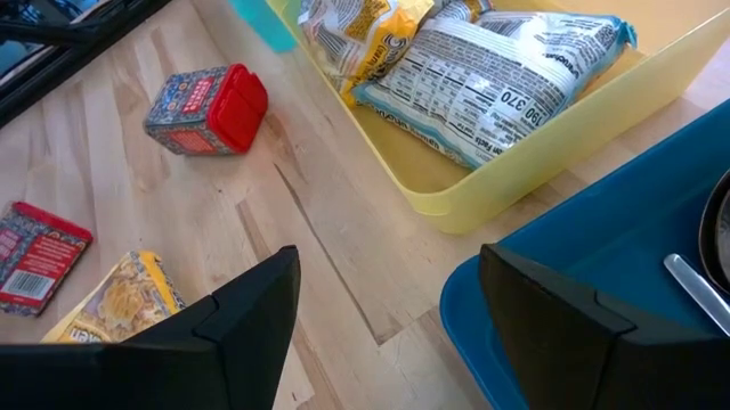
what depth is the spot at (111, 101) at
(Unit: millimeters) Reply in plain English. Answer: The spot at (111, 101) is at a depth of 449 millimeters.
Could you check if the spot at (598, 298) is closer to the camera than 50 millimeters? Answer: No
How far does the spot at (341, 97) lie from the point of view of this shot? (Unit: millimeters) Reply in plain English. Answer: In camera coordinates, the spot at (341, 97) has a depth of 261 millimeters.
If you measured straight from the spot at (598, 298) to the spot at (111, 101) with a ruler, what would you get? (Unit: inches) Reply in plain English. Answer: The distance from the spot at (598, 298) to the spot at (111, 101) is 21.1 inches.
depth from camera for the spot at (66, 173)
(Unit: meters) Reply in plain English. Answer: From where the picture was taken, the spot at (66, 173) is about 0.407 meters away.
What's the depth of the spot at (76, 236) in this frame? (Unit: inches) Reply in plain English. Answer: Along the camera's viewing axis, the spot at (76, 236) is 12.7 inches out.
